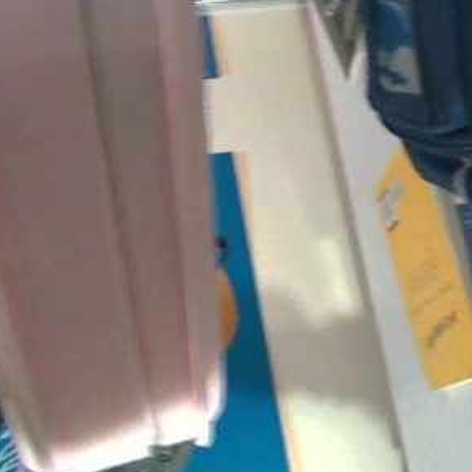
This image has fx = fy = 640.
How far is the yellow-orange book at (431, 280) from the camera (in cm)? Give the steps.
Physical size ≈ 21.3 cm
Edge pixels: (393, 154), (462, 381)
Size in the image = √((462 − 393)² + (381 − 154)²) = 237 px
Distance from the camera = focal length × physical size ÷ size in the image = 640 × 21.3 ÷ 237 = 57.5 cm
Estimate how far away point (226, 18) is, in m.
0.923
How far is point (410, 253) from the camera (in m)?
0.607
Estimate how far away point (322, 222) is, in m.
0.861
